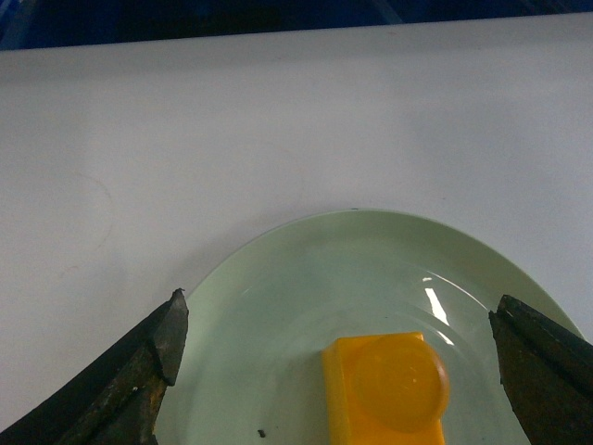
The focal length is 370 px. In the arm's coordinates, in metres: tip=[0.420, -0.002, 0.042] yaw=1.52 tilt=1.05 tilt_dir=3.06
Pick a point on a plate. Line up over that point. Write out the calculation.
Plate: pixel (269, 298)
Going straight down, the gripper lands at: (319, 358)
Gap right in the picture ≈ -0.021 m
Gap up in the picture ≈ 0.026 m
Picture right, in the arm's axes = (cos(yaw), sin(yaw)) = (cos(1.52), sin(1.52)) = (0.051, 0.999)
Picture up, in the arm's axes = (-sin(yaw), cos(yaw)) = (-0.999, 0.051)
Move = gap right × picture right + gap up × picture up = -0.021 × (0.051, 0.999) + 0.026 × (-0.999, 0.051) = (-0.027, -0.020) m
New position = tip + move = (0.420, -0.002) + (-0.027, -0.020) = (0.393, -0.022) m
Length of the move = √((-0.027)² + (-0.020)²) = 0.034 m
Lined up to begin with (within 0.02 m)? 0.034 ≥ 0.02, so no
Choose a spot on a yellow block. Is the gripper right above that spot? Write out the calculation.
Yellow block: pixel (385, 389)
Going straight down, the gripper lands at: (319, 358)
Gap right in the picture ≈ 0.015 m
Gap up in the picture ≈ -0.017 m
Picture right, in the arm's axes = (cos(yaw), sin(yaw)) = (cos(1.52), sin(1.52)) = (0.051, 0.999)
Picture up, in the arm's axes = (-sin(yaw), cos(yaw)) = (-0.999, 0.051)
Move = gap right × picture right + gap up × picture up = 0.015 × (0.051, 0.999) + (-0.017) × (-0.999, 0.051) = (0.018, 0.014) m
New position = tip + move = (0.420, -0.002) + (0.018, 0.014) = (0.438, 0.012) m
Length of the move = √(0.018² + 0.014²) = 0.023 m
Lined up (within 0.02 m)? 0.023 ≥ 0.02, so no
